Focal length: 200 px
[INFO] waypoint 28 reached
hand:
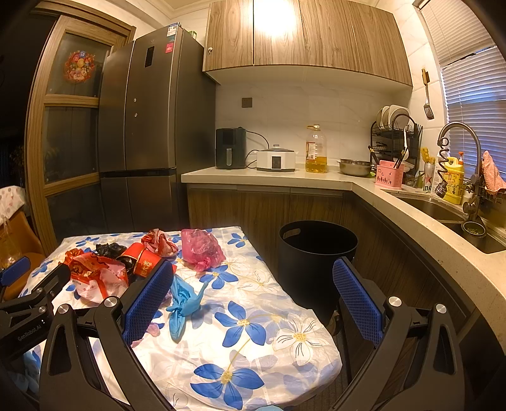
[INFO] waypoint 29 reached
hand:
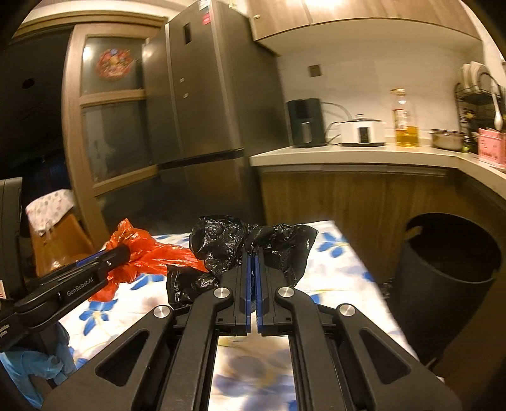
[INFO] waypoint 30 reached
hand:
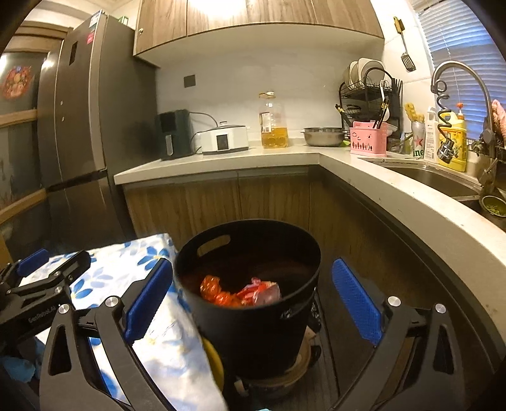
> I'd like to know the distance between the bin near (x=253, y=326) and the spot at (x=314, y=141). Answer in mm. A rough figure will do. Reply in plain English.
As the crow flies, the bin near (x=253, y=326) to the spot at (x=314, y=141) is 1059 millimetres.
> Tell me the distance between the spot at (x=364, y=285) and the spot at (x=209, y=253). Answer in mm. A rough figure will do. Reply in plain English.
The vector from the spot at (x=364, y=285) to the spot at (x=209, y=253) has a length of 332 millimetres.
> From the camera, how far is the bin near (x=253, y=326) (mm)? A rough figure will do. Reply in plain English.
Looking through the camera, the bin near (x=253, y=326) is about 200 millimetres away.
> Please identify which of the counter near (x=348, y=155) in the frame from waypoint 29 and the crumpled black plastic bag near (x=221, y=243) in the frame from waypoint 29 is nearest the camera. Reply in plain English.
Of the counter near (x=348, y=155) in the frame from waypoint 29 and the crumpled black plastic bag near (x=221, y=243) in the frame from waypoint 29, nearest the camera position is the crumpled black plastic bag.
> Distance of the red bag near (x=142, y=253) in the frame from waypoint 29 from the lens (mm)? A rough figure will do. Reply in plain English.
The red bag near (x=142, y=253) in the frame from waypoint 29 has a depth from the camera of 185 millimetres.
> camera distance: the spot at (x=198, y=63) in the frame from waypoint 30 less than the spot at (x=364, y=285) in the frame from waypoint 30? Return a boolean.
false
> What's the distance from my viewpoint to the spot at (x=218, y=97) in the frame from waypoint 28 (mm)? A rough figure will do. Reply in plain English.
The camera's distance to the spot at (x=218, y=97) in the frame from waypoint 28 comes out to 1487 millimetres.
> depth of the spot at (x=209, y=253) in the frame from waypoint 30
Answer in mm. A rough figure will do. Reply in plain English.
Seen from the camera, the spot at (x=209, y=253) in the frame from waypoint 30 lies at a depth of 377 millimetres.
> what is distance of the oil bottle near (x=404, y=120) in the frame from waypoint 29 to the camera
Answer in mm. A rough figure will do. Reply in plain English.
The distance between the lens and the oil bottle near (x=404, y=120) in the frame from waypoint 29 is 741 millimetres.
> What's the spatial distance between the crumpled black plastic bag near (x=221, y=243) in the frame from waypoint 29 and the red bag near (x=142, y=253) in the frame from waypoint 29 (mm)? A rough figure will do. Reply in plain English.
The distance separating the crumpled black plastic bag near (x=221, y=243) in the frame from waypoint 29 and the red bag near (x=142, y=253) in the frame from waypoint 29 is roughly 109 millimetres.
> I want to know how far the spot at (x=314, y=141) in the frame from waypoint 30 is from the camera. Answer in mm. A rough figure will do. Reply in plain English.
The estimated depth of the spot at (x=314, y=141) in the frame from waypoint 30 from the camera is 1048 millimetres.
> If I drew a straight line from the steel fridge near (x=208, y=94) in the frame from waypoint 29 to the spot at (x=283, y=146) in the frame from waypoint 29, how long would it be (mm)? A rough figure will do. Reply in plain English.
The segment joining the steel fridge near (x=208, y=94) in the frame from waypoint 29 and the spot at (x=283, y=146) in the frame from waypoint 29 has a length of 626 millimetres.
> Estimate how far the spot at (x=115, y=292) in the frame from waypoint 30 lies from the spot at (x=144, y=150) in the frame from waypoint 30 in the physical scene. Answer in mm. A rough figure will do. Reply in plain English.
A straight line from the spot at (x=144, y=150) in the frame from waypoint 30 to the spot at (x=115, y=292) in the frame from waypoint 30 would be 1051 millimetres long.
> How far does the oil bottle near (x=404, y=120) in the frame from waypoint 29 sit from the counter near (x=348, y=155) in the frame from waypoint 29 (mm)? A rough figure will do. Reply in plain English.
A string stretched from the counter near (x=348, y=155) in the frame from waypoint 29 to the oil bottle near (x=404, y=120) in the frame from waypoint 29 would measure 509 millimetres.
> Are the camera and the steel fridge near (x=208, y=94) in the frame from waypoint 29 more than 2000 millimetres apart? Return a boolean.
false
